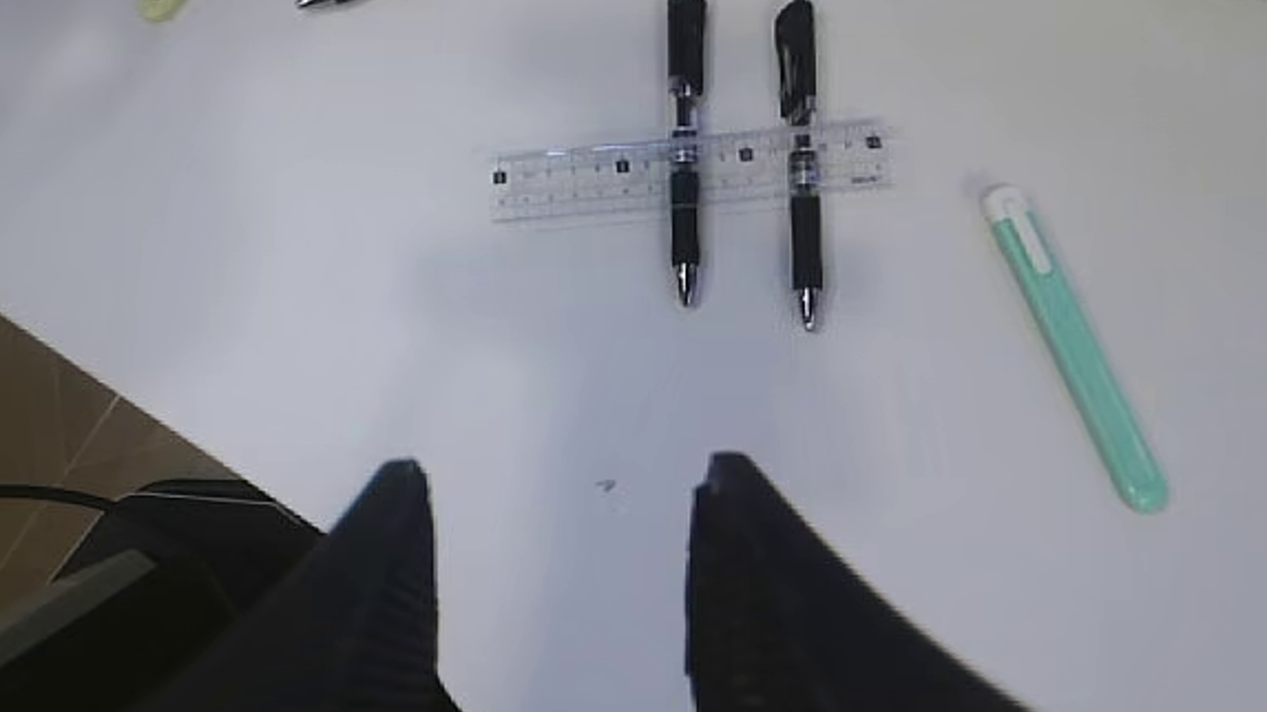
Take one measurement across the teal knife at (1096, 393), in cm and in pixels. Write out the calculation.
Physical size ≈ 13.0 cm
Edge pixels: (995, 188), (1154, 511)
Size in pixels = √((1154 − 995)² + (511 − 188)²) = 360 px
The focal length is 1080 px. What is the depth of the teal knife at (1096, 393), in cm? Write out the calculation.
Depth = focal length × physical size ÷ size in pixels = 1080 × 13.0 ÷ 360 = 39.0 cm
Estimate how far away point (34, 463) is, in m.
1.176
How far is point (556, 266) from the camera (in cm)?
44.1
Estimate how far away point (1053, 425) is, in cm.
40.7
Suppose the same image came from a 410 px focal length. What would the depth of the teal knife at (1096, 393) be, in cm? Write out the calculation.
Depth = focal length × physical size ÷ size in pixels = 410 × 13.0 ÷ 360 = 14.8 cm
